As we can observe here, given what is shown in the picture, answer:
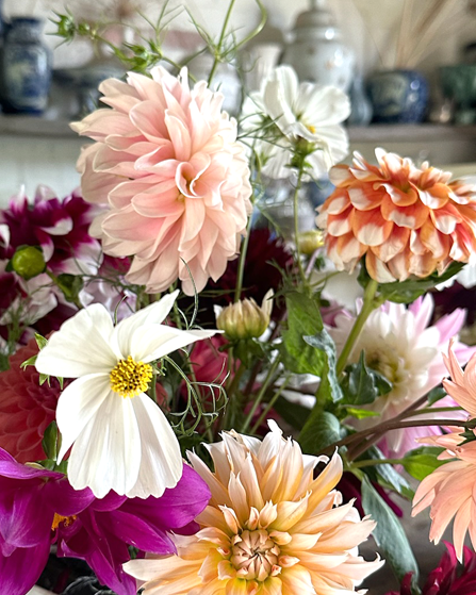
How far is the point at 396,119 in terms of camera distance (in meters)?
1.56

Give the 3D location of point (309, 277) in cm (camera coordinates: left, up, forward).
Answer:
(-4, 1, 49)

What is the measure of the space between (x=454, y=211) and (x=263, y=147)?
0.17 meters

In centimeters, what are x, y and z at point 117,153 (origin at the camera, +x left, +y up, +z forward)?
(6, 7, 38)

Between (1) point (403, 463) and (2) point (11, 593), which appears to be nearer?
(2) point (11, 593)

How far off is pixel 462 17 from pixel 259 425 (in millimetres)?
1583

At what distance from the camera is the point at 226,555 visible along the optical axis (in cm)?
35

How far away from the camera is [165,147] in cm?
37

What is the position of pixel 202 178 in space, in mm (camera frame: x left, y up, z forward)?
(16, 54, 368)

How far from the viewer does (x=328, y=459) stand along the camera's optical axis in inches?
17.0

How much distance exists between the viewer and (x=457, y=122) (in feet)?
5.55

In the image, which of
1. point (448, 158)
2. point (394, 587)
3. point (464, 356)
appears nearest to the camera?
point (464, 356)

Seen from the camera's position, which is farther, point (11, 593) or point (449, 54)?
point (449, 54)

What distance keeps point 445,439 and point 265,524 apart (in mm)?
102

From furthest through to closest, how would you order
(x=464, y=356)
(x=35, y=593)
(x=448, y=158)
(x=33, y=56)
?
1. (x=448, y=158)
2. (x=33, y=56)
3. (x=464, y=356)
4. (x=35, y=593)

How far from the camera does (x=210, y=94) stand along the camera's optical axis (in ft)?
1.26

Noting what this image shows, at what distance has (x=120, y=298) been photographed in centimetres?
45

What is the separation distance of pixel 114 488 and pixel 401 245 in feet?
0.62

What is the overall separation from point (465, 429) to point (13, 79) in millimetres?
973

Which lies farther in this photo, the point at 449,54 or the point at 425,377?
the point at 449,54

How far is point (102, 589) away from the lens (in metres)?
0.45

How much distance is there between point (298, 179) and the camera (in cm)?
49

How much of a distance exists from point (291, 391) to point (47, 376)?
21 centimetres
